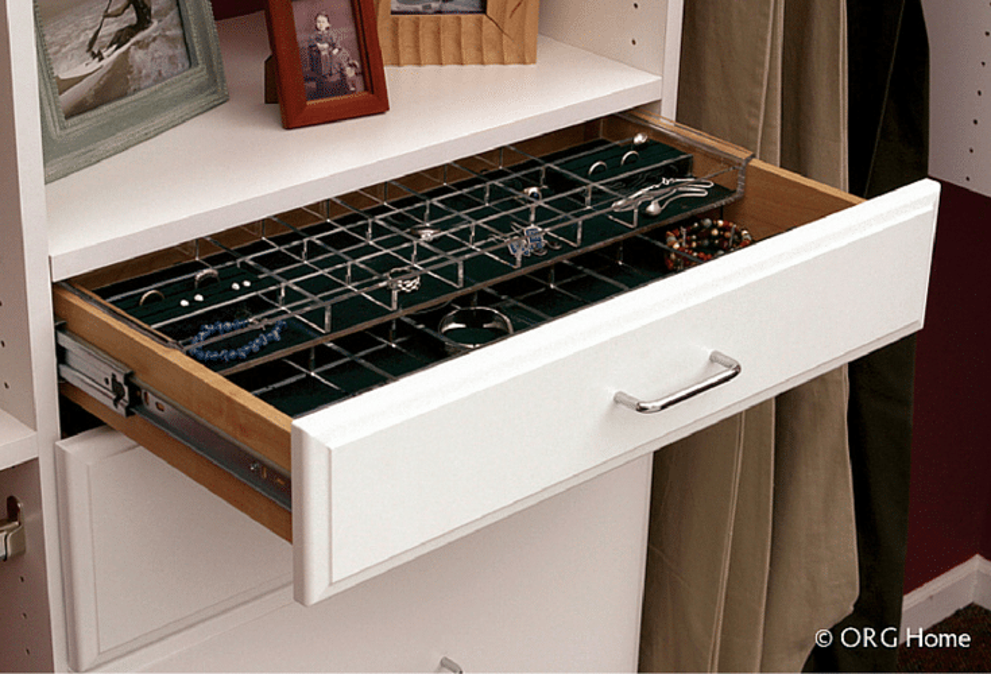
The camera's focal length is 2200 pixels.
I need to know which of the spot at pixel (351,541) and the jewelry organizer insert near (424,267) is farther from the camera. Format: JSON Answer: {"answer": "jewelry organizer insert near (424,267)"}
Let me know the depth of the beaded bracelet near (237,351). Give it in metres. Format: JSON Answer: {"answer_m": 1.57}
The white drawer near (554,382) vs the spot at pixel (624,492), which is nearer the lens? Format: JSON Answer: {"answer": "white drawer near (554,382)"}
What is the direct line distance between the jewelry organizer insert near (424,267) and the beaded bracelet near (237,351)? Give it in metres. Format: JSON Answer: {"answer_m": 0.19}
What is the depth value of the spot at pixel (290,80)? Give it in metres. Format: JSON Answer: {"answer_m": 1.76}
